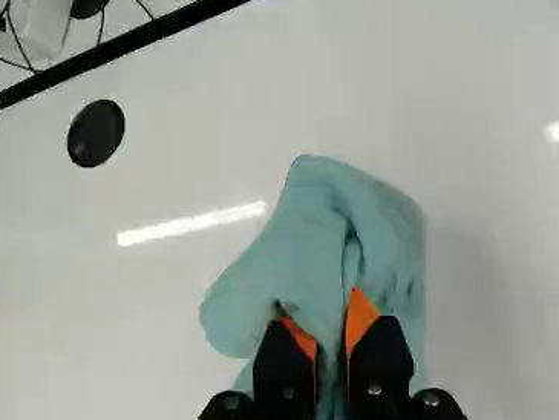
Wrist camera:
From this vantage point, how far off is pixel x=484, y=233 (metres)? 0.287 m
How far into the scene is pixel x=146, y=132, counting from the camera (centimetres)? 46.7 cm
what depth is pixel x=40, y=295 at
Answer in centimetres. 46.5 cm
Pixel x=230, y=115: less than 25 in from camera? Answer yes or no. yes
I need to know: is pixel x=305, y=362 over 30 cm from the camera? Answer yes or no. no
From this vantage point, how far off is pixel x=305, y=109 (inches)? 15.3 in
